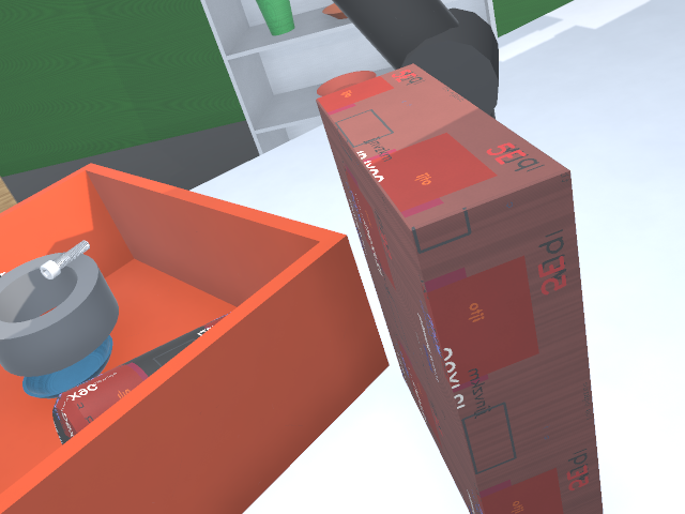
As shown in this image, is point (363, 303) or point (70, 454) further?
point (363, 303)

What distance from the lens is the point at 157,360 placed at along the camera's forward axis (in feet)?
1.353

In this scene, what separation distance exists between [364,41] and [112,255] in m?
1.264

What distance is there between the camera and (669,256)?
497mm

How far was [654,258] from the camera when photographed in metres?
0.500

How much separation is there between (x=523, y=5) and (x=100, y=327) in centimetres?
256.4

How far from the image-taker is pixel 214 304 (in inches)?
24.21

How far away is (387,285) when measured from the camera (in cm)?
34.4

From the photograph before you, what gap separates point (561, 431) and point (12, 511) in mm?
258

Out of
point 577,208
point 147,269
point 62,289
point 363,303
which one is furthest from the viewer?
point 147,269

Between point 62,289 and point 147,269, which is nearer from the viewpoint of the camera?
point 62,289

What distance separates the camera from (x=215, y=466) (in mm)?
386

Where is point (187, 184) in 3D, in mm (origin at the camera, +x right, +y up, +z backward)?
(-638, 298, -2644)

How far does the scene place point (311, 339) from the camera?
1.376 ft

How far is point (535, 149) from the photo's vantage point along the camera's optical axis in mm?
237

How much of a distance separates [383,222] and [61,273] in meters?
0.446

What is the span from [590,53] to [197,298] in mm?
628

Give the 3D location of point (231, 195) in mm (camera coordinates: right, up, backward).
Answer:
(-142, 79, -820)

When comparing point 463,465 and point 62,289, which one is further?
point 62,289

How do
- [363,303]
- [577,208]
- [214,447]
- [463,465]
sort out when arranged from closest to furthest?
[463,465] < [214,447] < [363,303] < [577,208]

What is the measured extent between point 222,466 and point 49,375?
0.276 meters

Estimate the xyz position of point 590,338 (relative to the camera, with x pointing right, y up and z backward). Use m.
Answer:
(0.174, -0.058, -0.450)

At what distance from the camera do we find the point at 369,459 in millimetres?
417
